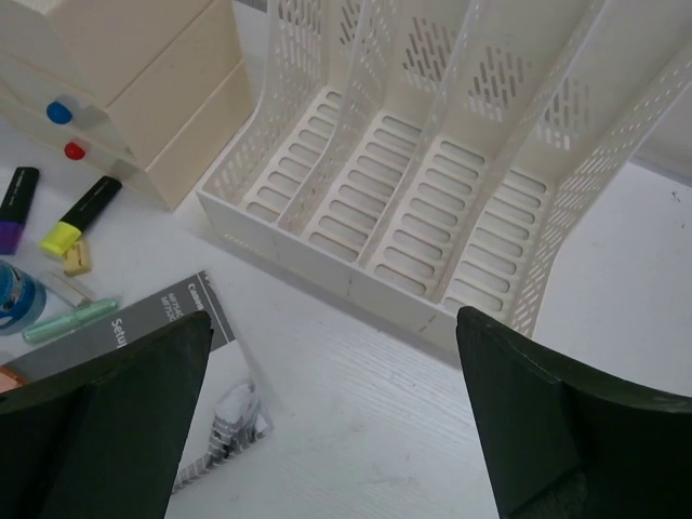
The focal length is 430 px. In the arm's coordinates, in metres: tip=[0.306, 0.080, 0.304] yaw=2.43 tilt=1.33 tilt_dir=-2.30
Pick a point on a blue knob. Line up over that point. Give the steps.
Blue knob: at (58, 114)
Spot straight below the gripper: (324, 414)
Error right in the picture ≈ -0.237 m
Error up in the picture ≈ 0.233 m
Picture right, in the arm's axes = (cos(yaw), sin(yaw)) = (cos(2.43), sin(2.43)) = (-0.757, 0.653)
Picture up, in the arm's axes = (-sin(yaw), cos(yaw)) = (-0.653, -0.757)
Move = error right × picture right + error up × picture up = -0.237 × (-0.757, 0.653) + 0.233 × (-0.653, -0.757) = (0.027, -0.331) m
Target = tip + move = (0.306, 0.080) + (0.027, -0.331) = (0.333, -0.251) m
Length of the move = √(0.027² + (-0.331)²) = 0.332 m
Already lined up (within 0.02 m)? 0.332 ≥ 0.02, so no
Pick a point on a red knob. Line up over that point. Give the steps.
Red knob: at (76, 151)
Spot straight below the gripper: (324, 414)
Error right in the picture ≈ -0.267 m
Error up in the picture ≈ 0.256 m
Picture right, in the arm's axes = (cos(yaw), sin(yaw)) = (cos(2.43), sin(2.43)) = (-0.757, 0.653)
Picture up, in the arm's axes = (-sin(yaw), cos(yaw)) = (-0.653, -0.757)
Move = error right × picture right + error up × picture up = -0.267 × (-0.757, 0.653) + 0.256 × (-0.653, -0.757) = (0.035, -0.368) m
Target = tip + move = (0.306, 0.080) + (0.035, -0.368) = (0.341, -0.288) m
Length of the move = √(0.035² + (-0.368)²) = 0.370 m
Already lined up (within 0.02 m)? 0.370 ≥ 0.02, so no
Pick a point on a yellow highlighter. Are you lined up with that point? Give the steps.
Yellow highlighter: at (80, 216)
Spot straight below the gripper: (324, 414)
Error right in the picture ≈ -0.258 m
Error up in the picture ≈ 0.192 m
Picture right, in the arm's axes = (cos(yaw), sin(yaw)) = (cos(2.43), sin(2.43)) = (-0.757, 0.653)
Picture up, in the arm's axes = (-sin(yaw), cos(yaw)) = (-0.653, -0.757)
Move = error right × picture right + error up × picture up = -0.258 × (-0.757, 0.653) + 0.192 × (-0.653, -0.757) = (0.070, -0.314) m
Target = tip + move = (0.306, 0.080) + (0.070, -0.314) = (0.376, -0.234) m
Length of the move = √(0.070² + (-0.314)²) = 0.322 m
Lined up (within 0.02 m)? 0.322 ≥ 0.02, so no
